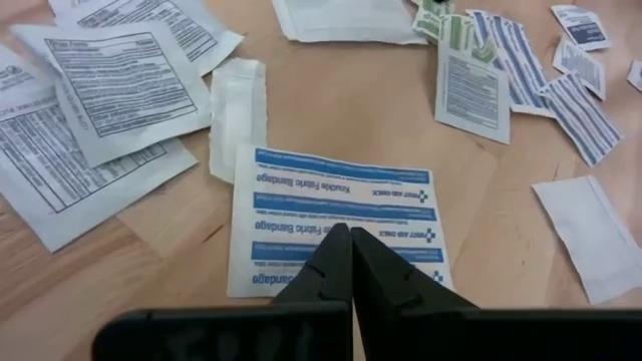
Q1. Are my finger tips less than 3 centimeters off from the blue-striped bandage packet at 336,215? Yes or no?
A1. Yes.

